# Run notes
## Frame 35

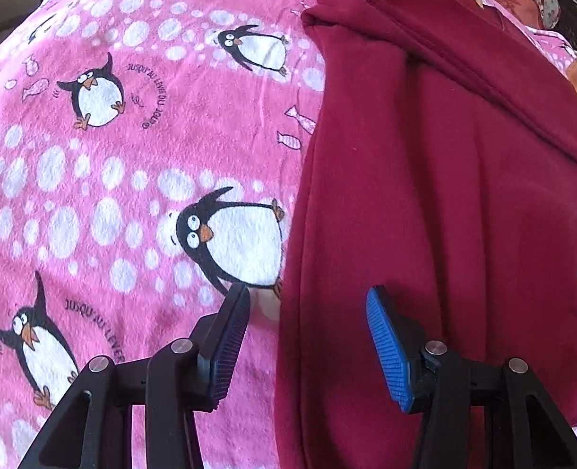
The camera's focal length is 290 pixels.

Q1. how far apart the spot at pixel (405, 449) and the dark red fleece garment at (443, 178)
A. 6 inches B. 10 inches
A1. A

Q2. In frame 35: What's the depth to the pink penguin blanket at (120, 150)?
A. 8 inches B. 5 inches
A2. B

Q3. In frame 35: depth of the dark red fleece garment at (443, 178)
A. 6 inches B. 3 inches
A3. A

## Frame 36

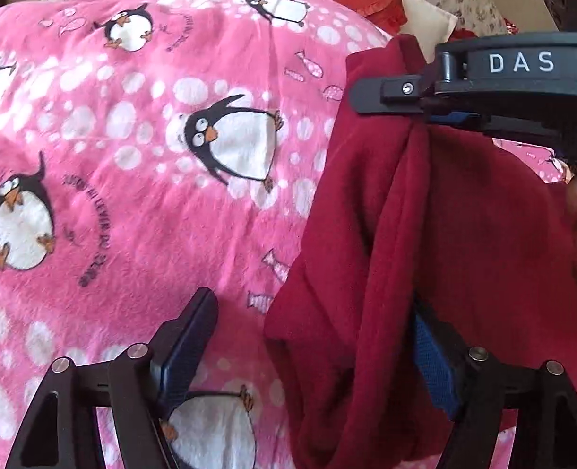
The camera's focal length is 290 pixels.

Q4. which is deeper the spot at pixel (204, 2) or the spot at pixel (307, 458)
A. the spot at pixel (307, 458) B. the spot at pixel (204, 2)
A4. B

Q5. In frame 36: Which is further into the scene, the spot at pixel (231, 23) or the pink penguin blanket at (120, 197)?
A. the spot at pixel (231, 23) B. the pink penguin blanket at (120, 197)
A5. A

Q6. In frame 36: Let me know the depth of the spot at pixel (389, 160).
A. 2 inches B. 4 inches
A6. B

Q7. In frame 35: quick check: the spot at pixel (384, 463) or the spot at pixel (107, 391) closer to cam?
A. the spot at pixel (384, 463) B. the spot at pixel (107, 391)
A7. B

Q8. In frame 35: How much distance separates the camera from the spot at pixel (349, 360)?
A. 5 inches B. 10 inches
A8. A

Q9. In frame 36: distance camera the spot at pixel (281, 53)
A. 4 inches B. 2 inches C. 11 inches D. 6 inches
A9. D

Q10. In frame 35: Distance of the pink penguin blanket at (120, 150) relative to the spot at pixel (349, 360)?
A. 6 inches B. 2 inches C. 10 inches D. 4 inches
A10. A

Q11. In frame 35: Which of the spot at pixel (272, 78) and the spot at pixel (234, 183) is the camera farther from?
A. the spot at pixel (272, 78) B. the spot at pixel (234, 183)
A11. A

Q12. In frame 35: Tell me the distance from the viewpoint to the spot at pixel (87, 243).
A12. 4 inches.

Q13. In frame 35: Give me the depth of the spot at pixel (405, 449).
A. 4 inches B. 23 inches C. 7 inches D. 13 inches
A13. A

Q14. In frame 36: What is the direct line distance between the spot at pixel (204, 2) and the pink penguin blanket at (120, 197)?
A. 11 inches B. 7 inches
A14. B

